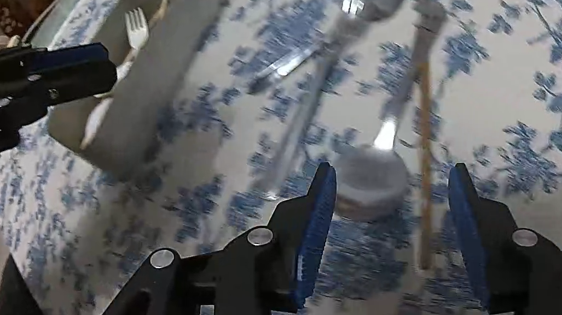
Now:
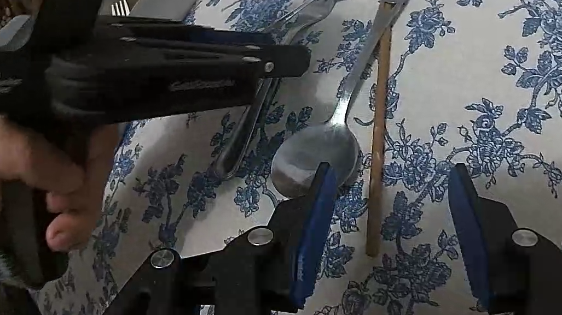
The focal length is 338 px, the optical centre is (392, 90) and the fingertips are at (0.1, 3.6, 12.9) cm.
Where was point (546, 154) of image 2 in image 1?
out of view
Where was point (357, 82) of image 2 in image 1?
[400, 106]
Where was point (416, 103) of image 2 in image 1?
[457, 127]
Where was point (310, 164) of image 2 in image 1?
[363, 185]
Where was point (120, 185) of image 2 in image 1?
[146, 202]
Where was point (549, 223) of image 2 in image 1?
out of view
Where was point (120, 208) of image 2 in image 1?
[148, 227]
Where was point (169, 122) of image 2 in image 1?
[200, 140]
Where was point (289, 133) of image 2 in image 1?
[333, 154]
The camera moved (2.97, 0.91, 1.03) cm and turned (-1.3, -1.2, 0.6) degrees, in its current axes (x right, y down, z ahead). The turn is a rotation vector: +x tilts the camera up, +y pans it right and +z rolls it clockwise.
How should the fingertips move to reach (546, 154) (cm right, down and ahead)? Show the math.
In image 1: out of view, so can't triangulate
Estimated depth ≈ 15.4 cm
Right of the camera ≈ 7.7 cm
Down from the camera ≈ 3.2 cm
Offset = (right, down, depth) − fingertips = (7.7, 3.2, 15.4) − (0.1, 3.6, 12.9) = (7.6, -0.4, 2.5) cm
Between the fingers? no
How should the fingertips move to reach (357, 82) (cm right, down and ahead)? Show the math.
In image 1: (400, 106)
Lens distortion: small
Without the rotation = (400, 106) rotated by (1.3, 1.2, -0.6) degrees = (407, 98)
Parallax in x = 407 − 357 = 50 px
Pixels from centre = 407 − 392 = 15 px
Depth = (focal length × move right − pixels from centre × move ahead) ÷ parallax = (338 × 2.97 − 15 × 1.03) ÷ 50 = (1003.86 − 15.45) ÷ 50 = 988.41 ÷ 50 = 19.8 cm
Right of the camera = (x − centre x) × depth ÷ focal length = (357 − 392) × 19.8 ÷ 338 = -2.1 cm
Down from the camera = (y − centre y) × depth ÷ focal length = (82 − 90) × 19.8 ÷ 338 = -0.5 cm
Offset = (right, down, depth) − fingertips = (-2.1, -0.5, 19.8) − (0.1, 3.6, 12.9) = (-2.2, -4.1, 6.9) cm
Between the fingers? no
